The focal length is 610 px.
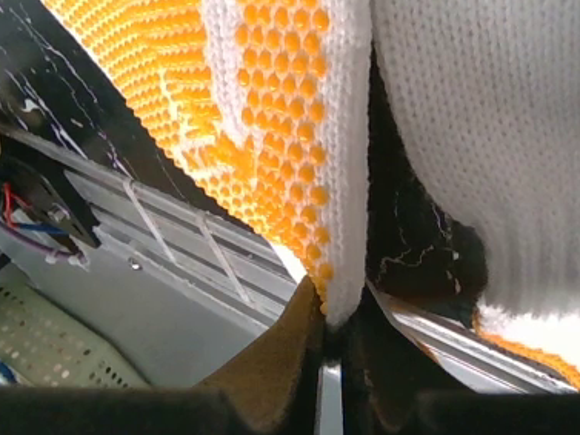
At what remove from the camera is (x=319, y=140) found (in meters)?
0.12

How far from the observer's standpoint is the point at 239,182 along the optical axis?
0.500ft

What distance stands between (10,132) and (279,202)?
0.26 m

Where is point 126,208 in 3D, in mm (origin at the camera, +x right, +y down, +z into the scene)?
(-80, -5, 308)

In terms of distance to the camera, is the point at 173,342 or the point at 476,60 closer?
the point at 476,60

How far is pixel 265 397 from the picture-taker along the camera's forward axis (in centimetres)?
7.5

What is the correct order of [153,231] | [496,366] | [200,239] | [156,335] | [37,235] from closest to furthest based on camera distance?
[496,366] < [200,239] < [153,231] < [37,235] < [156,335]

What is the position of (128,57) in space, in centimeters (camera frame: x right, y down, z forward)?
(-4.4, -4.3, 16.8)

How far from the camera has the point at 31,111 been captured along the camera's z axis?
0.29 m

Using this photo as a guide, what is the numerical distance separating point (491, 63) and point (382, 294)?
11.5 cm

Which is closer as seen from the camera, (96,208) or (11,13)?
(11,13)

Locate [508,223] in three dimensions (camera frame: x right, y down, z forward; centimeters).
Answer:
(4.4, 0.1, 11.9)

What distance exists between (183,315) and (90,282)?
0.506 ft

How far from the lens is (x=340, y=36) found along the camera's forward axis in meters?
0.10

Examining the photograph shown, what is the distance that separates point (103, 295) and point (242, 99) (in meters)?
0.43

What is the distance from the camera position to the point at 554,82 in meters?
0.09

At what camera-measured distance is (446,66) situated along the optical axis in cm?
10.1

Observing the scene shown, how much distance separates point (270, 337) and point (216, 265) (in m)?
0.19

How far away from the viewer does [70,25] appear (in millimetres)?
178

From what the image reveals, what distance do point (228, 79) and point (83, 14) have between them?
6.2 centimetres

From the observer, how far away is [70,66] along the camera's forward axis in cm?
22.6

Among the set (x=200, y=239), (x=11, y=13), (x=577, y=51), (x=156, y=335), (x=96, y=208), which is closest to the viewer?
(x=577, y=51)

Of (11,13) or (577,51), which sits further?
(11,13)
